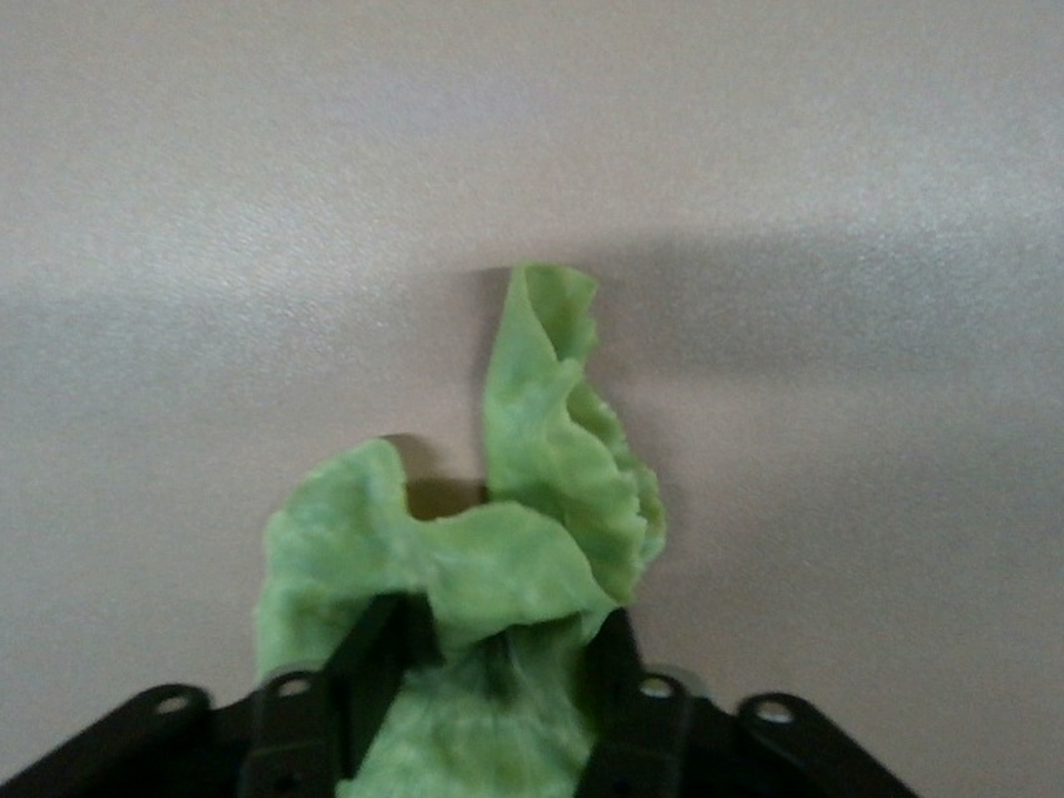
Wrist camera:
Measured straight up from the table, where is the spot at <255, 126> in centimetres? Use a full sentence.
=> The spot at <255, 126> is 0.0 centimeters above the table.
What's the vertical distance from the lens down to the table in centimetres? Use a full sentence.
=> The camera is 14.4 centimeters above the table.
